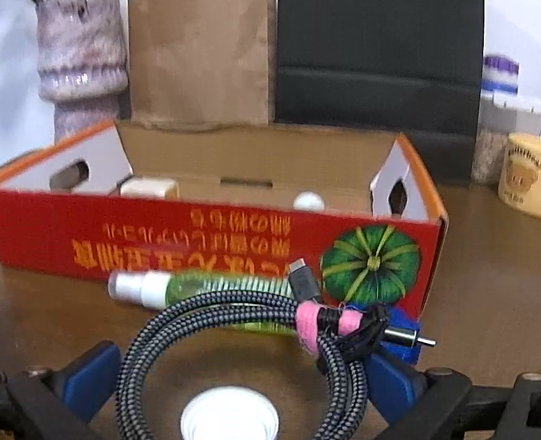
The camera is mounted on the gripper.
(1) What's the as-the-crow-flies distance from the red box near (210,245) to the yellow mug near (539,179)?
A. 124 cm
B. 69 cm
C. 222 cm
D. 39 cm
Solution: D.
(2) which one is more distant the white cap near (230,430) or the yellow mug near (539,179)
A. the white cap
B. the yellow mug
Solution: B.
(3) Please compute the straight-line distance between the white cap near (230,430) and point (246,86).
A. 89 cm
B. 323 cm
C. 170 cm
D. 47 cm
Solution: D.
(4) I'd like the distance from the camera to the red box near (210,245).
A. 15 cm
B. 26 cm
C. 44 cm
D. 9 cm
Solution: B.
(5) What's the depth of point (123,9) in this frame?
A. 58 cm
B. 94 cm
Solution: A.
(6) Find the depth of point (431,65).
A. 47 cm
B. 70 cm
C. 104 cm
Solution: A.
